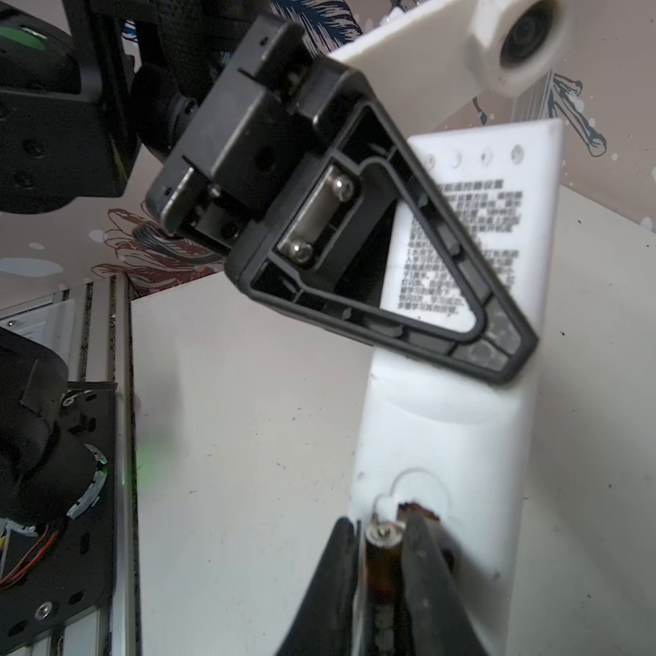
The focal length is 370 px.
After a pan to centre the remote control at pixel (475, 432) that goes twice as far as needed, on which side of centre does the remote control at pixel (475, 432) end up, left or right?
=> Left.
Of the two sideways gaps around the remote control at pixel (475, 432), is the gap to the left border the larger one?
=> Yes.
